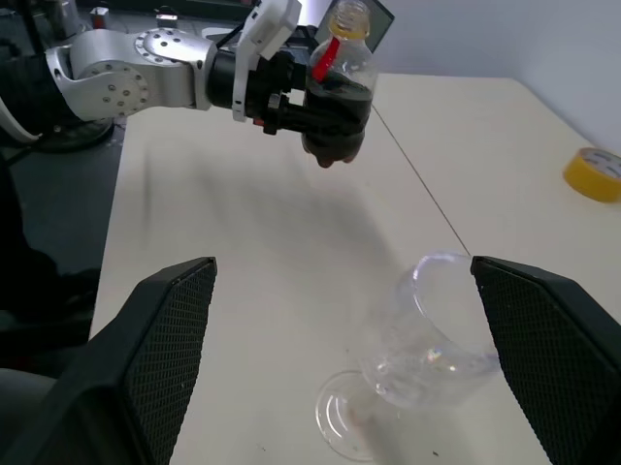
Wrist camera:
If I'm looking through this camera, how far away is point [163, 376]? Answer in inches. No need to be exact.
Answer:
About 3 inches.
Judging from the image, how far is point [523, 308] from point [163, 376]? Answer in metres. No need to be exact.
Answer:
They're about 0.07 metres apart.
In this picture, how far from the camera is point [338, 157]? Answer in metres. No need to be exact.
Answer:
It's about 0.37 metres away.
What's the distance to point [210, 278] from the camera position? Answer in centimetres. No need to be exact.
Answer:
The depth is 10 centimetres.
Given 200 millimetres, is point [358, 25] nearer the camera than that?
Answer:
No.
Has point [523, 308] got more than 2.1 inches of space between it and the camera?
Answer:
Yes.
